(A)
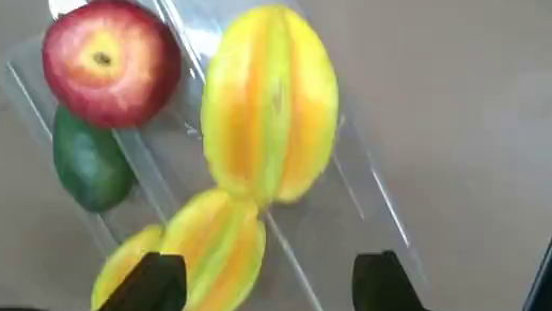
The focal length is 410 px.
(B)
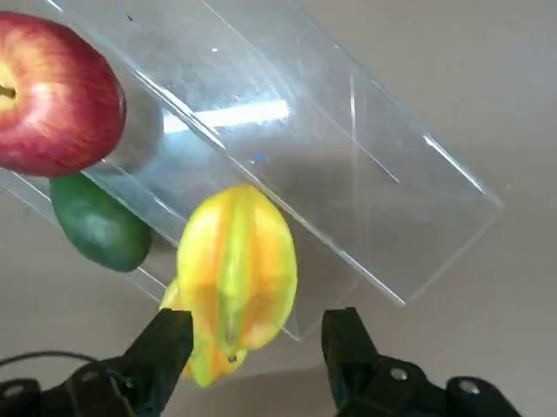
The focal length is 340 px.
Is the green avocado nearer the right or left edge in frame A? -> Left
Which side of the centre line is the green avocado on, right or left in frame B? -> Left
